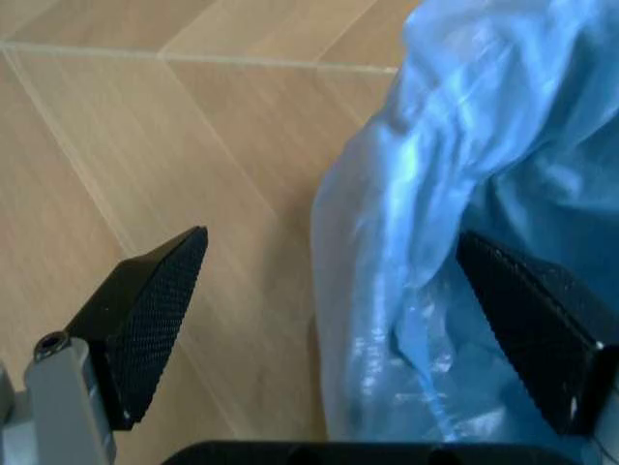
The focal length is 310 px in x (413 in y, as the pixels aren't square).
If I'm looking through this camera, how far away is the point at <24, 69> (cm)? 38.3 cm
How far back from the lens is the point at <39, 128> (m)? 0.364 m
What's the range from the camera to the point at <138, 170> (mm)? 357 mm
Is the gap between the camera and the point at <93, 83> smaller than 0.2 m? no
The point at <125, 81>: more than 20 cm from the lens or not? yes
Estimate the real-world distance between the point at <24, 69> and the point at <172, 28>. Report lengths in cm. 17.9 cm
